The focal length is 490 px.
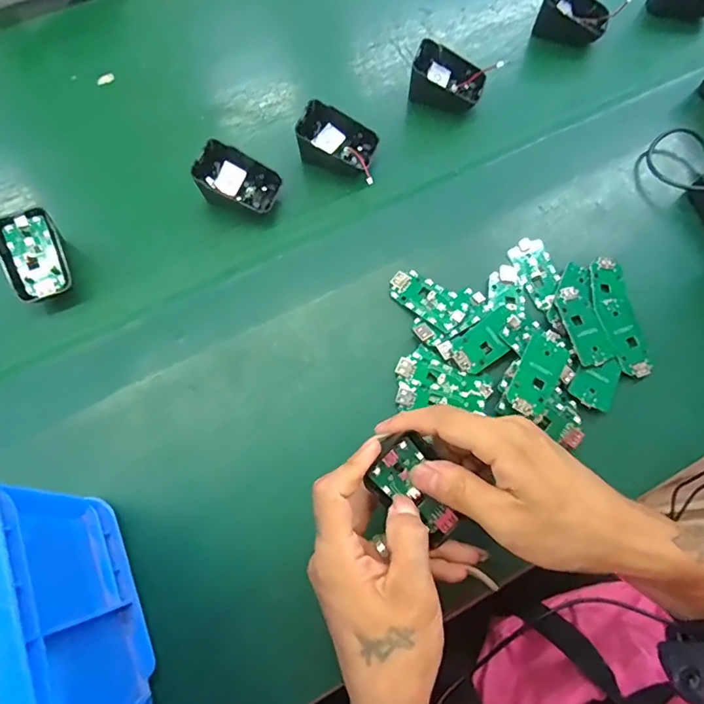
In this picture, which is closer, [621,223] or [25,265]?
[25,265]

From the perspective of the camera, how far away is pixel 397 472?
288mm

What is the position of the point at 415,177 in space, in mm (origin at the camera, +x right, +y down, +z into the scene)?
(58, -158, 441)

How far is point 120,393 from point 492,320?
287 mm

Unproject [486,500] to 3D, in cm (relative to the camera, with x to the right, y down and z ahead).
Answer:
(7.4, 8.1, 26.7)

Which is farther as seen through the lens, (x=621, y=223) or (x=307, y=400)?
(x=621, y=223)

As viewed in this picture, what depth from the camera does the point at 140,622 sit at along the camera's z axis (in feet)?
1.015

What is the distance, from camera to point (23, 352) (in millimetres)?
384

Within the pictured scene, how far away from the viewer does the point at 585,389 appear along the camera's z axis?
14.63 inches

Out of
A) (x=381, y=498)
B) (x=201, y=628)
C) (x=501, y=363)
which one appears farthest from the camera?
(x=501, y=363)

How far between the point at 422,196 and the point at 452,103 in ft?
0.330

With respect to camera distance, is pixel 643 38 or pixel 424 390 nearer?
pixel 424 390

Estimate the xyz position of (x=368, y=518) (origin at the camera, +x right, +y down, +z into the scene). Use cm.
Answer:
(1.0, 10.2, 29.9)

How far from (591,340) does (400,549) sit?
22.9cm

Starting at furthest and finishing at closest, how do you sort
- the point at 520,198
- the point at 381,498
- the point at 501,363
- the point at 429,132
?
the point at 429,132 > the point at 520,198 > the point at 501,363 > the point at 381,498

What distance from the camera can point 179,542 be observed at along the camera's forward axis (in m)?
0.340

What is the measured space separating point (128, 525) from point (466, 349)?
27.0cm

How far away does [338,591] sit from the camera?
0.811ft

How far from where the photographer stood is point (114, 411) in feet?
1.170

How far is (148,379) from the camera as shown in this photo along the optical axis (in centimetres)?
37.1

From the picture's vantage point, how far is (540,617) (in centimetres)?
41.4

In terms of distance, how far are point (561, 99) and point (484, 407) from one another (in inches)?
14.20

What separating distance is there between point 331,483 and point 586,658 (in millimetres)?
280
